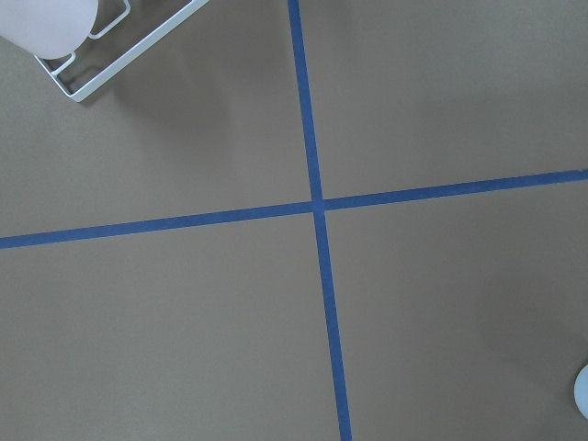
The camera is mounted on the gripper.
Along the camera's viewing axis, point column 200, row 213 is 38 cm out.
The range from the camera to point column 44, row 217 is 38 cm.
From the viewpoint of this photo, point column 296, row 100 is 38 cm away.
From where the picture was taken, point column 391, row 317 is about 37 cm away.
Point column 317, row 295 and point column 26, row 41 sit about 29 cm from each other.
